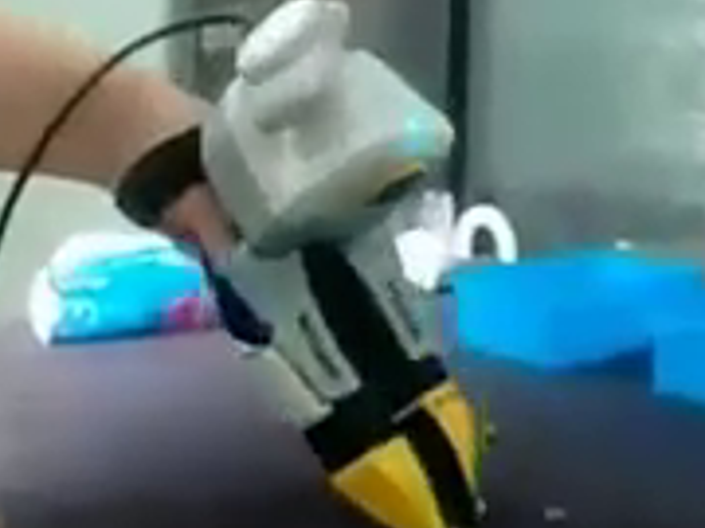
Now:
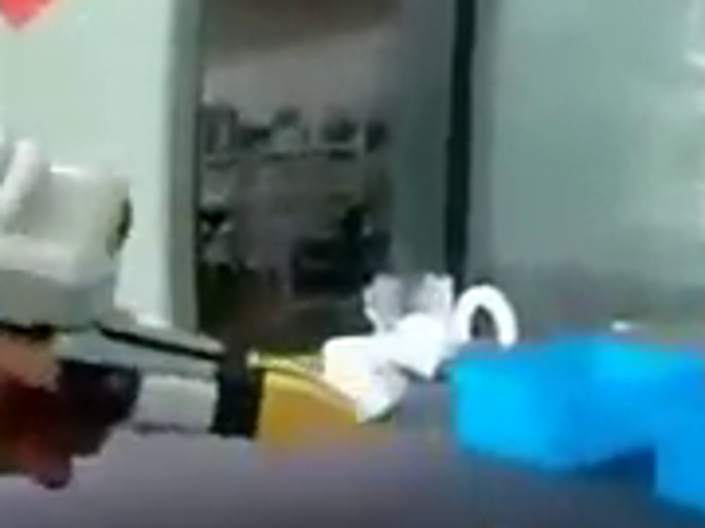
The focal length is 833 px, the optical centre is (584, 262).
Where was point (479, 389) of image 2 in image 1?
[479, 298]
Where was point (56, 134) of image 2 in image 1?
hidden
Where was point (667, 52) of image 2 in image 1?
out of view
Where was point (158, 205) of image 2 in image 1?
hidden
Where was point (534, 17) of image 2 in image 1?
out of view
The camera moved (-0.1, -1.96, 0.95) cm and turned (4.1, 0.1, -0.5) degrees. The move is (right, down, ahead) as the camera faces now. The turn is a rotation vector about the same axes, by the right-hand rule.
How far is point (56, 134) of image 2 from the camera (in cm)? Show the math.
In image 1: hidden, so can't triangulate
Depth ≈ 148.1 cm
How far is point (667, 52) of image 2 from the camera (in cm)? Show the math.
In image 1: out of view, so can't triangulate
Depth ≈ 86.8 cm
